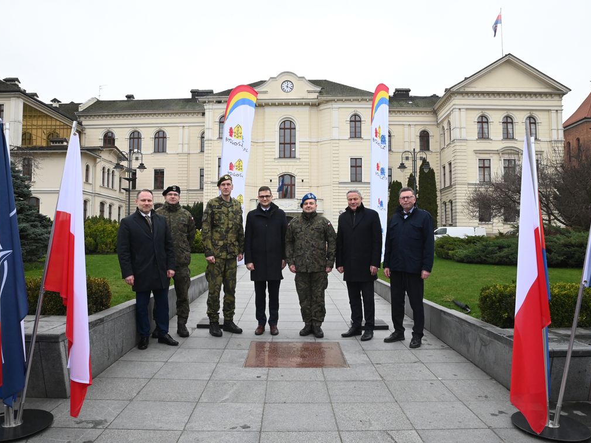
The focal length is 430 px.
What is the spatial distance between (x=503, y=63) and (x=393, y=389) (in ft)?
151

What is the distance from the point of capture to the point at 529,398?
338 cm

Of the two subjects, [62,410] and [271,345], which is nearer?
[62,410]

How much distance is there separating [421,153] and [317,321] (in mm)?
43921

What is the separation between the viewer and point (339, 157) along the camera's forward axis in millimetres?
42690

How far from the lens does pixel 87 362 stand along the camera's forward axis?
3.69 m

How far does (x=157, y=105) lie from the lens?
52245mm

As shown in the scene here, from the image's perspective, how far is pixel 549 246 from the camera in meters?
14.7

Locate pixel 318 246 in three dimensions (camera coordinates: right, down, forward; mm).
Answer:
(360, 390, 6661)

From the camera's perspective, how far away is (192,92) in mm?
54977

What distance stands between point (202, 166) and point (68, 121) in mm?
15590

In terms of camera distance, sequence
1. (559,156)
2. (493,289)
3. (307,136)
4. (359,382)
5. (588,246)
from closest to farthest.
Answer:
1. (588,246)
2. (359,382)
3. (493,289)
4. (559,156)
5. (307,136)

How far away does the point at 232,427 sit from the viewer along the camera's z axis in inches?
140

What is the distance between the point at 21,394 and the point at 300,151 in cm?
4087

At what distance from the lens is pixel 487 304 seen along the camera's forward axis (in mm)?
5529

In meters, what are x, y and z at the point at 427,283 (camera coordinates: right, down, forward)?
(3.39, 1.58, 10.91)

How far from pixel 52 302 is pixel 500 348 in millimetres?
5384

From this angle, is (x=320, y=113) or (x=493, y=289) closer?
(x=493, y=289)

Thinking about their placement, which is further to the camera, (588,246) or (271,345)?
(271,345)

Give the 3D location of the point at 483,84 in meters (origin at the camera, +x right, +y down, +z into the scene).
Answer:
(18.88, -13.76, 42.57)

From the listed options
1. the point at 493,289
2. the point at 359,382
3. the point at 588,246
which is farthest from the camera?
the point at 493,289

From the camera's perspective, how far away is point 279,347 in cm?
607

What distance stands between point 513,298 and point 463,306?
217cm
